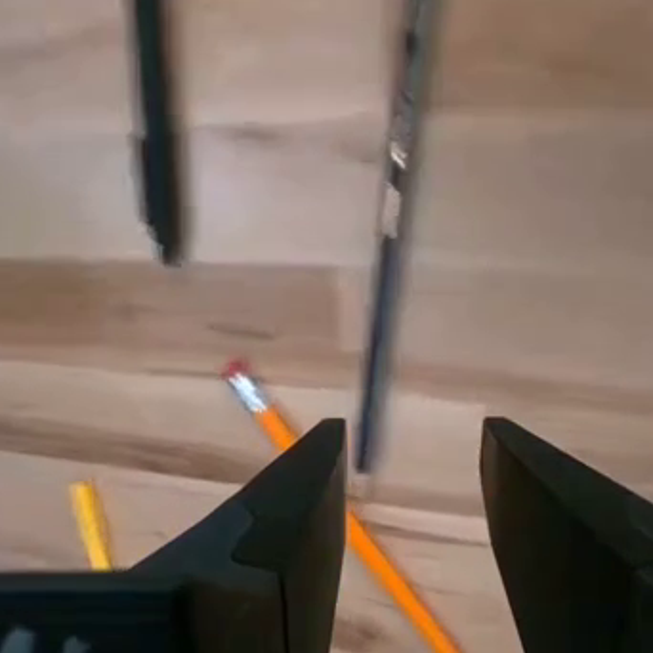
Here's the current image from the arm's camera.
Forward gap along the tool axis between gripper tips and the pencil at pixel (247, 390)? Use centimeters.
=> ~10.4 centimeters
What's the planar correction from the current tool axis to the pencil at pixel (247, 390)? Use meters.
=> 0.052 meters to the left and 0.040 meters down
